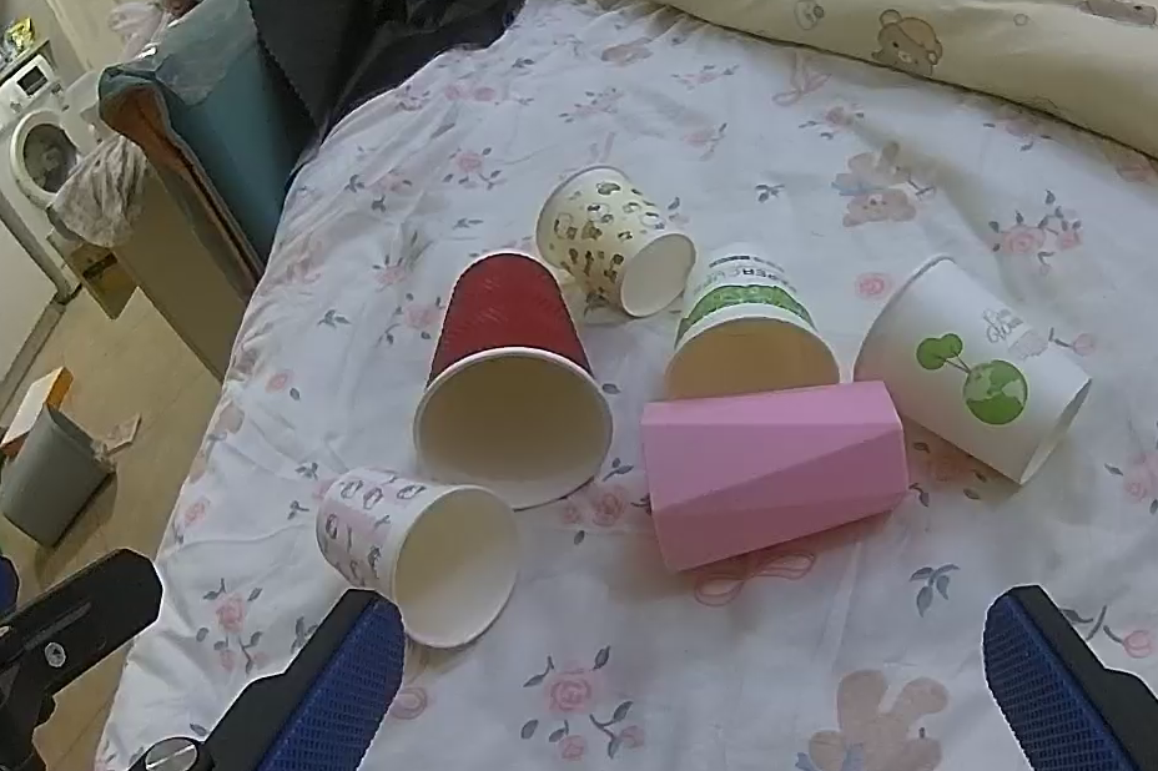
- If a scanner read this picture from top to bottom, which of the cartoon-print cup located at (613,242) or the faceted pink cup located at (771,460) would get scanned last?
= the faceted pink cup
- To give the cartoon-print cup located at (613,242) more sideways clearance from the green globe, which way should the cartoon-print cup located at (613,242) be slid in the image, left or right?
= left
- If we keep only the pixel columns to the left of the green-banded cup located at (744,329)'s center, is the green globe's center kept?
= no
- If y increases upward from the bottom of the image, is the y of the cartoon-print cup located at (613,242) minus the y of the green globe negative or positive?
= positive
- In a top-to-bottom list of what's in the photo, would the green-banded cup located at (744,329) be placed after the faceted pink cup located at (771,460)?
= no
